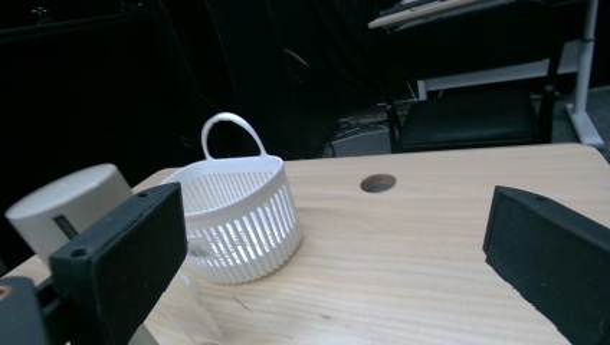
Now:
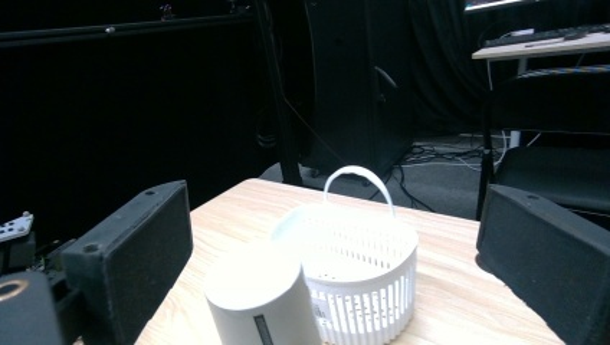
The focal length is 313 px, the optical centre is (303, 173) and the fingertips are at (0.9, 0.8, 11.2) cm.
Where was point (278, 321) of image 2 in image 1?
[84, 220]
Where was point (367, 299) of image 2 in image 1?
[240, 225]
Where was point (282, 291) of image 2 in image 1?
[84, 192]
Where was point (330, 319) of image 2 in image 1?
[214, 256]
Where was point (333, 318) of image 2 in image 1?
[216, 254]
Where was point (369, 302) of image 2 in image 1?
[243, 228]
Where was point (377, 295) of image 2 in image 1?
[249, 219]
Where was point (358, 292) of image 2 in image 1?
[229, 219]
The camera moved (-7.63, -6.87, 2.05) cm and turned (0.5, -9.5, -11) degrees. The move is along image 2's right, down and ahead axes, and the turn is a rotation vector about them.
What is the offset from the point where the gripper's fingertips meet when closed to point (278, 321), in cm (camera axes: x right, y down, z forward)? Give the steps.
Match in image 1: (84, 220)
Lens distortion: small
Without the rotation = (84, 220) rotated by (-0.5, 9.5, 11) degrees = (149, 184)
Parallax in y = 184 - 321 = -137 px
Pixels from centre = 184 - 173 = 11 px
Depth = (focal length · move down - pixels from centre · move ahead) / parallax = (313 · (-6.87) - 11 · 2.05) / (-137) = (-2150.31 - 22.55) / (-137) = -2172.86 / (-137) = 15.9 cm
Right of the camera = (x - centre x) · depth / focal length = (278 - 303) · 15.9 / 313 = -1.3 cm
Down from the camera = (y - centre y) · depth / focal length = (321 - 173) · 15.9 / 313 = 7.5 cm
Offset = (right, down, depth) - fingertips = (-1.3, 7.5, 15.9) - (0.9, 0.8, 11.2) = (-2.2, 6.7, 4.7) cm
Between the fingers? no
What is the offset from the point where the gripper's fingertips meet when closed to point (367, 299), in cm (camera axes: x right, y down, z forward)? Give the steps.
Match in image 1: (240, 225)
Lens distortion: small
Without the rotation = (240, 225) rotated by (-0.5, 9.5, 11) degrees = (284, 219)
Parallax in x = 284 - 367 = -83 px
Pixels from centre = 284 - 303 = -19 px
Depth = (focal length · move right - pixels from centre · move ahead) / parallax = (313 · (-7.63) - (-19) · 2.05) / (-83) = (-2388.19 - (-38.95)) / (-83) = -2349.24 / (-83) = 28.3 cm
Right of the camera = (x - centre x) · depth / focal length = (367 - 303) · 28.3 / 313 = 5.8 cm
Down from the camera = (y - centre y) · depth / focal length = (299 - 173) · 28.3 / 313 = 11.4 cm
Offset = (right, down, depth) - fingertips = (5.8, 11.4, 28.3) - (0.9, 0.8, 11.2) = (4.9, 10.6, 17.1) cm
Between the fingers? no
